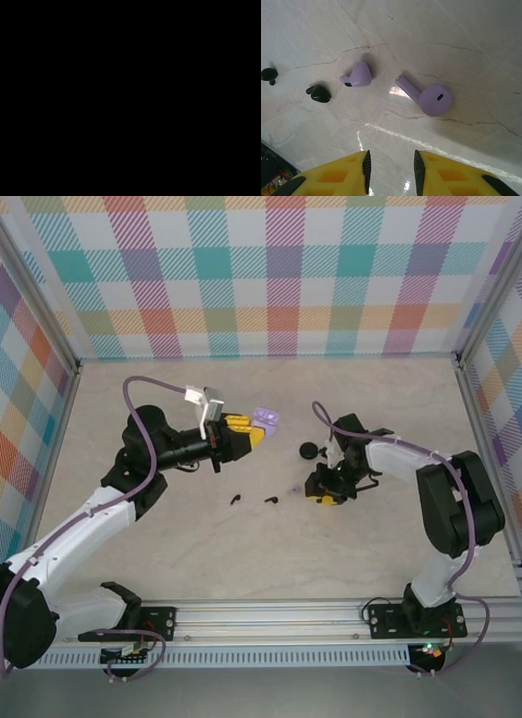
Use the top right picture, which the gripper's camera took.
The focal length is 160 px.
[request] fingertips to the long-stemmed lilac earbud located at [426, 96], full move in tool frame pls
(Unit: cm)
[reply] right by 1.9 centimetres, up by 3.4 centimetres and forward by 1.2 centimetres
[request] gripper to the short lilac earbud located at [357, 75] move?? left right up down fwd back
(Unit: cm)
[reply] left by 2.1 centimetres, up by 4.1 centimetres and forward by 2.8 centimetres
